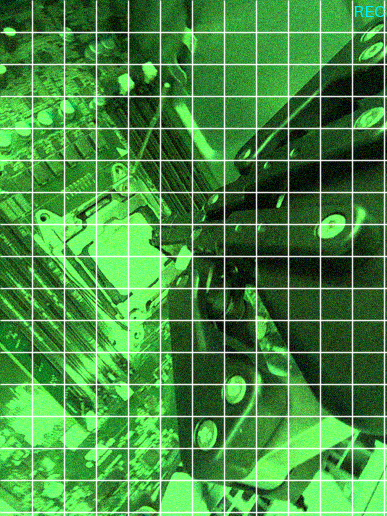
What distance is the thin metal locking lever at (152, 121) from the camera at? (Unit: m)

0.218 m

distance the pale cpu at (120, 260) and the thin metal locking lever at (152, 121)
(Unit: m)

0.097 m

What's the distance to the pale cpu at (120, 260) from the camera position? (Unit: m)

0.200 m

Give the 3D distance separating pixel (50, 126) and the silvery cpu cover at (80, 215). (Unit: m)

0.054 m

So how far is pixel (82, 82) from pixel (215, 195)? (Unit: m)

0.133 m

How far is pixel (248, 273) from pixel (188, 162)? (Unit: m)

0.146 m

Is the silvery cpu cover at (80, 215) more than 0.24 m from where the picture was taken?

No

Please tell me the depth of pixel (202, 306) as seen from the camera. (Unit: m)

0.102 m

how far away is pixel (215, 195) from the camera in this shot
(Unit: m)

0.127 m

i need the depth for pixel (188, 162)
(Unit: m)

0.233 m

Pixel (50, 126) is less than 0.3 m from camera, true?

Yes

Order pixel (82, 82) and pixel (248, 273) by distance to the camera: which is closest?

Pixel (248, 273)

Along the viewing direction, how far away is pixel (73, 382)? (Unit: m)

0.188 m

